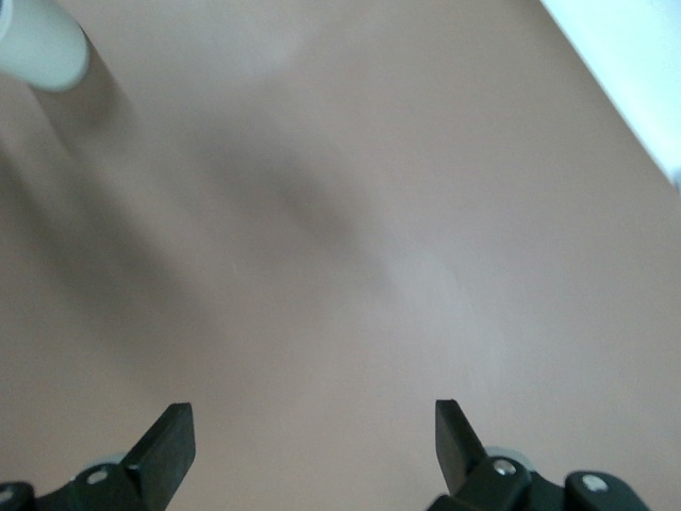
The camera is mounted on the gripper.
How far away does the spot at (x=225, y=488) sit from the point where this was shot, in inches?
approximately 17.4 in
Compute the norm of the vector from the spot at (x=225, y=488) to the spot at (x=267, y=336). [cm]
approximately 17.5 cm
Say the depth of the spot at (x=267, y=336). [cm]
approximately 42.6 cm
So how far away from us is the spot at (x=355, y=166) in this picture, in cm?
approximately 40.8 cm
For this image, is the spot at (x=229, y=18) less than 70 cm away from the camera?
yes
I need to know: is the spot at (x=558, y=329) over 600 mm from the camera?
no
